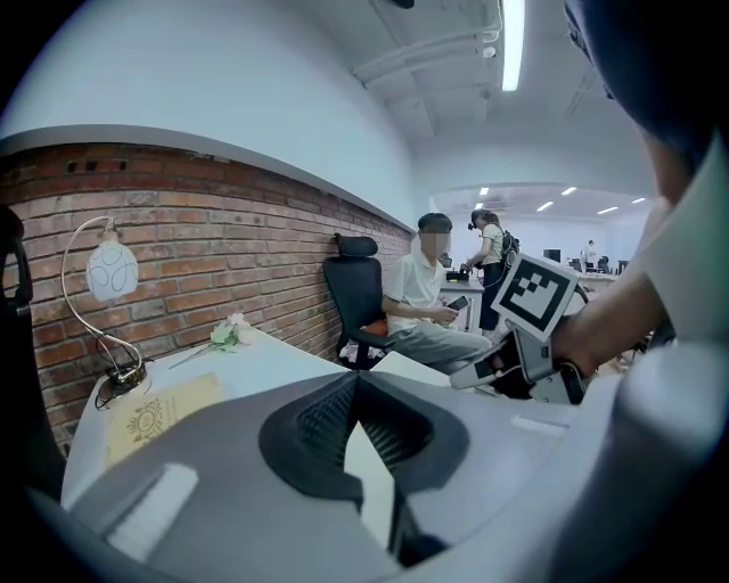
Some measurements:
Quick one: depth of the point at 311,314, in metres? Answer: 0.958 metres.
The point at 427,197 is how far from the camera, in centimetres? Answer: The depth is 259.0 centimetres.
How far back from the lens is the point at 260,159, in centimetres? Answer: Looks like 53.7 centimetres.
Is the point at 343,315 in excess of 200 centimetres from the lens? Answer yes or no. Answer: No.
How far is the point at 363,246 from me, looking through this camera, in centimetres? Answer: Around 112.0 centimetres.
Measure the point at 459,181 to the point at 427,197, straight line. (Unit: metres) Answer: Roughly 0.594 metres in a straight line.
